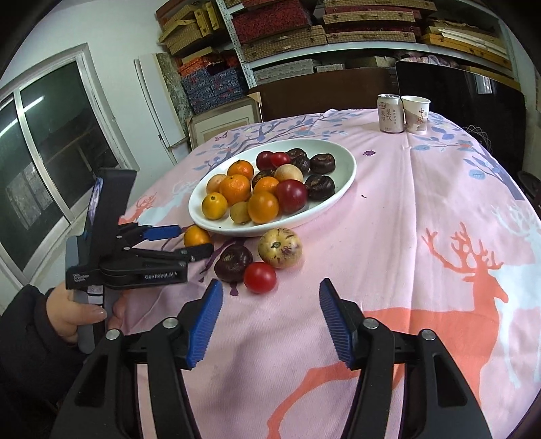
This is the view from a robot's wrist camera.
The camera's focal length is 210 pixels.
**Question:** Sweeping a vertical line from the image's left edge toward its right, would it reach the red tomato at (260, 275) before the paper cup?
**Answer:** Yes

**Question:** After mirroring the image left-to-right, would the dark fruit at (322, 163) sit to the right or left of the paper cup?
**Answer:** Right

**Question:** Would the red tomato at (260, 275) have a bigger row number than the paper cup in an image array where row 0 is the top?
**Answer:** Yes

